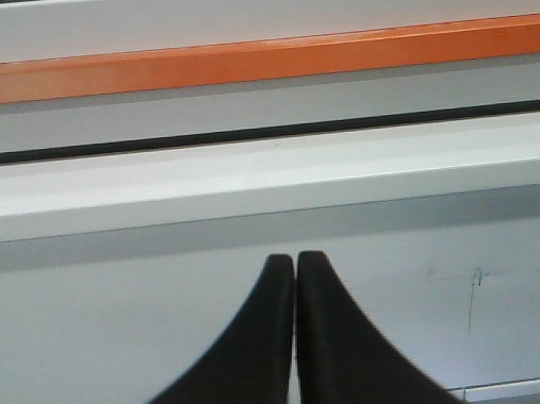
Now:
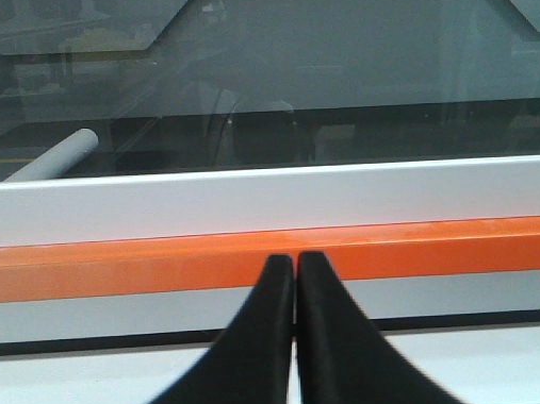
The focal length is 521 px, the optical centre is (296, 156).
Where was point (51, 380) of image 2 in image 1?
[70, 175]
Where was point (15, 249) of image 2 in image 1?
[25, 62]
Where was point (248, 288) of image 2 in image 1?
[235, 94]
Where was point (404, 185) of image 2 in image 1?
out of view
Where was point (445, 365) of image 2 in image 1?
[406, 147]
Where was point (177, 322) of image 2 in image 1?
[175, 129]
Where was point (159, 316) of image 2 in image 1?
[158, 124]
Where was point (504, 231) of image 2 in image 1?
[456, 27]
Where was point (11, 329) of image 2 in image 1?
[29, 139]
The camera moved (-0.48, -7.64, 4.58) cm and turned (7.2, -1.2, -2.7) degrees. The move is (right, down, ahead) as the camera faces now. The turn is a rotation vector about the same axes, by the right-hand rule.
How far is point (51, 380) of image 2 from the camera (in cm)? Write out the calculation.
Match in image 1: (70, 175)
Lens distortion: small
With the camera's turn undone = (70, 175) rotated by (-7.2, 1.2, 2.7) degrees = (78, 230)
Parallax in y = 230 − 380 = -150 px
Pixels from centre = 230 − 156 = 74 px
Depth = (focal length × move down − pixels from centre × move ahead) / parallax = (521 × (-7.64) − 74 × 4.58) / (-150) = (-3980.44 − 338.92) / (-150) = -4319.36 / (-150) = 28.8 cm
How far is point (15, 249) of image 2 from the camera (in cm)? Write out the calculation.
Match in image 1: (25, 62)
Lens distortion: small
With the camera's turn undone = (25, 62) rotated by (-7.2, 1.2, 2.7) degrees = (46, 117)
Parallax in y = 117 − 249 = -132 px
Pixels from centre = 117 − 156 = -39 px
Depth = (focal length × move down − pixels from centre × move ahead) / parallax = (521 × (-7.64) − (-39) × 4.58) / (-132) = (-3980.44 − (-178.62)) / (-132) = -3801.82 / (-132) = 28.8 cm
